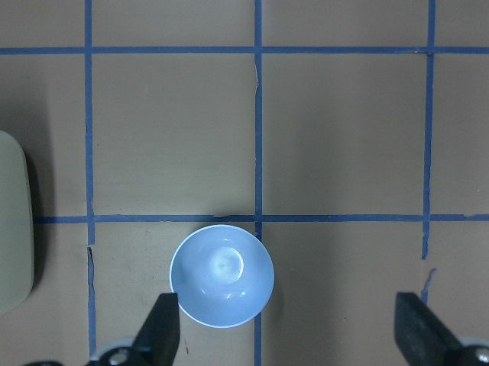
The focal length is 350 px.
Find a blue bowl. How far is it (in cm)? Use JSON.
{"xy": [221, 268], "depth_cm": 51.6}
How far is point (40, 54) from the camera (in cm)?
50.8
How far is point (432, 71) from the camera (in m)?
0.501
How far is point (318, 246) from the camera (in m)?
0.516
